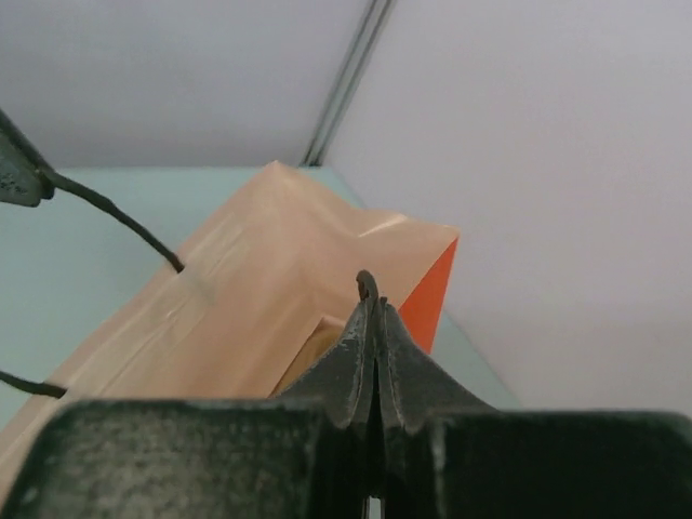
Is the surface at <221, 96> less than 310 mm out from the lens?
No
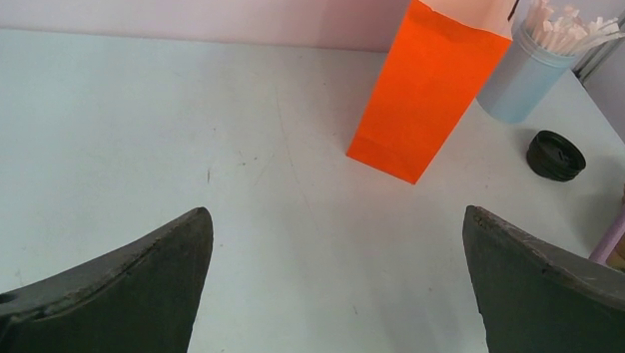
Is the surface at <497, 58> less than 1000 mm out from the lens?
Yes
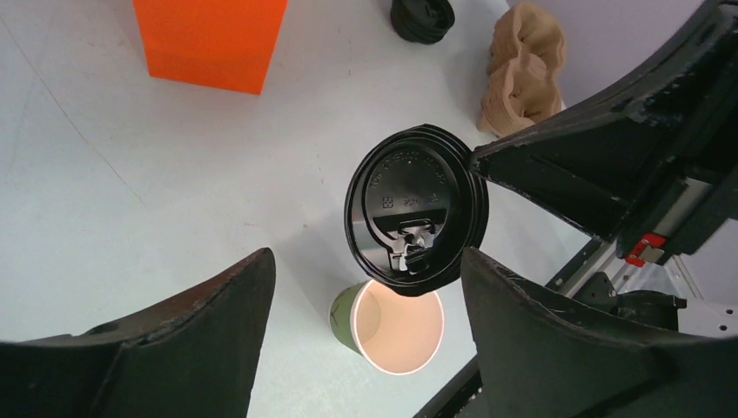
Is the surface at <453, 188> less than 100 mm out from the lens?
No
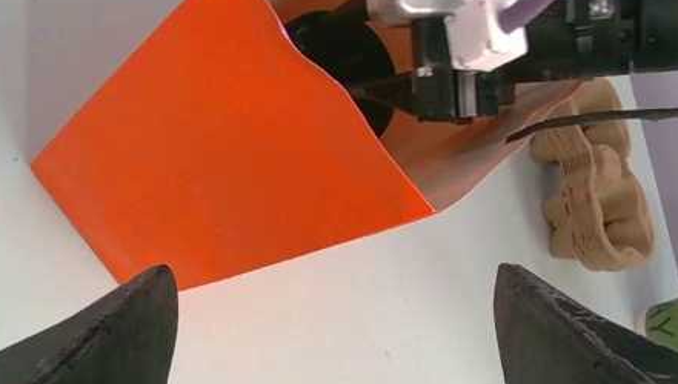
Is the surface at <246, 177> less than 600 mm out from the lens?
Yes
